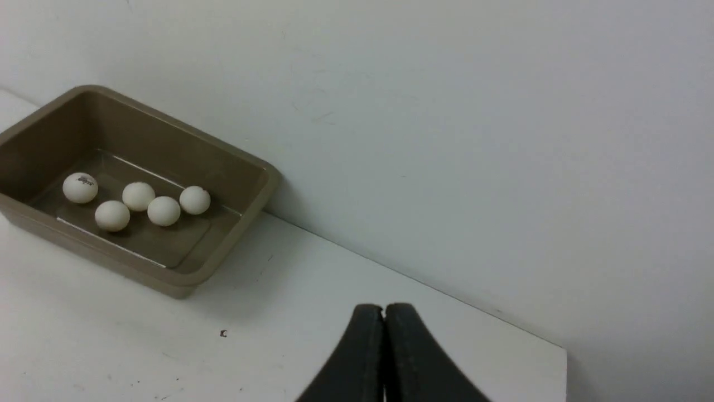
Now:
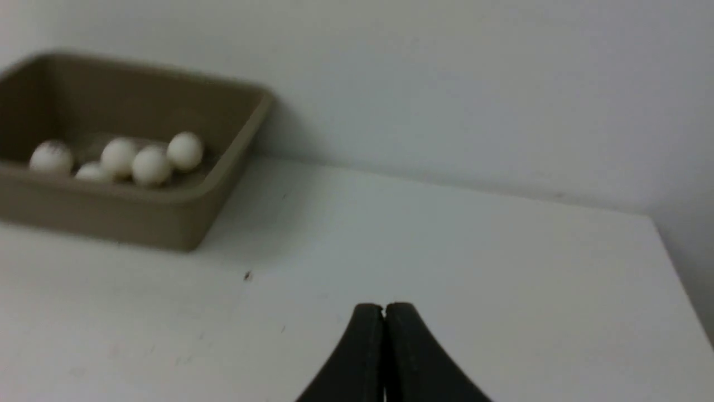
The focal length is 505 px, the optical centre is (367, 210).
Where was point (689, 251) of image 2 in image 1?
[593, 377]
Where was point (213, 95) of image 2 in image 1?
[230, 159]
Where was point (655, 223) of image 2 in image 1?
[571, 352]
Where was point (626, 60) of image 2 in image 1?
[577, 241]
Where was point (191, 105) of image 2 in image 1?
[210, 160]
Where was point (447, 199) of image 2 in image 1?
[405, 293]
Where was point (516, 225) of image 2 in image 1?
[453, 334]
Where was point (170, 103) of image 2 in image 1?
[192, 153]
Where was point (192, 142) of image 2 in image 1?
[203, 196]
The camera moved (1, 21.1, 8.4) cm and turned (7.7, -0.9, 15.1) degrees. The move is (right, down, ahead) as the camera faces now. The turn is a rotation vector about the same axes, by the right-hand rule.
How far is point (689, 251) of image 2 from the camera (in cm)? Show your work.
Same point in image 1: (593, 377)
Lens distortion: small
Corrected for the turn = (593, 377) rotated by (-7.7, 0.9, -15.1) degrees = (661, 386)
Disparity in y = 386 - 251 = 135 px
Pixels from centre = 386 - 210 = 176 px
Depth = (focal length * move down - pixels from centre * move ahead) / disparity = (505 * 21.1 - 176 * 8.4) / 135 = (10655.5 - 1478.4) / 135 = 9177.1 / 135 = 68.0 cm
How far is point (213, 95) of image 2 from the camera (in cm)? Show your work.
Same point in image 1: (230, 159)
Lens distortion: small
Corrected for the turn = (230, 159) rotated by (-7.7, 0.9, -15.1) degrees = (239, 263)
Disparity in y = 263 - 95 = 168 px
Pixels from centre = 263 - 210 = 53 px
Depth = (focal length * move down - pixels from centre * move ahead) / disparity = (505 * 21.1 - 53 * 8.4) / 168 = (10655.5 - 445.2) / 168 = 10210.3 / 168 = 60.8 cm
